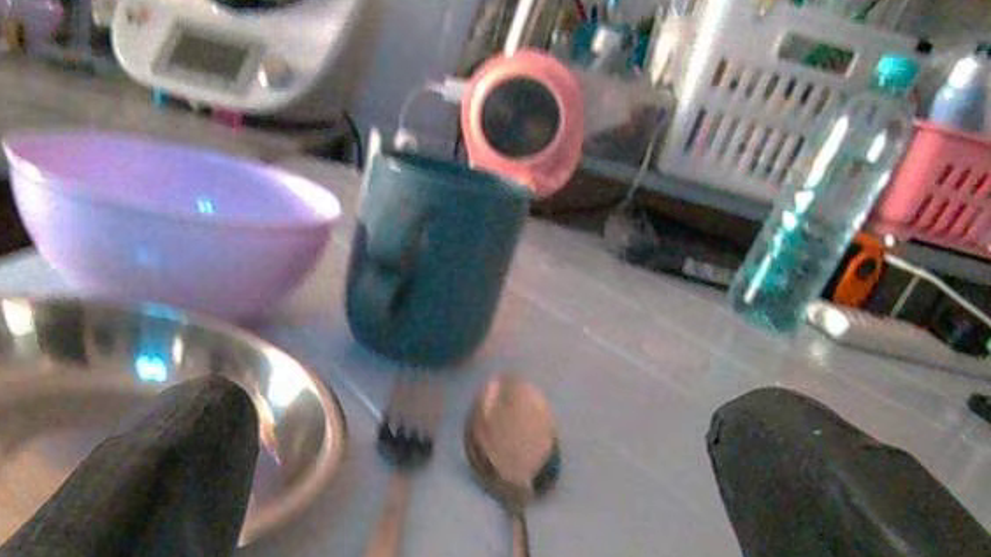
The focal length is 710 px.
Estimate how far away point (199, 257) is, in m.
0.261
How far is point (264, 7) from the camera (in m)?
0.831
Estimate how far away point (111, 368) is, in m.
0.238
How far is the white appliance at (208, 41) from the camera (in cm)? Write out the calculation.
Real span ≈ 27.5 cm
Edges: (113, 41), (348, 41)
Span in pixels = 348 − 113 = 235 px
Distance from the camera = focal length × real span ÷ span in pixels = 710 × 27.5 ÷ 235 = 83.1 cm
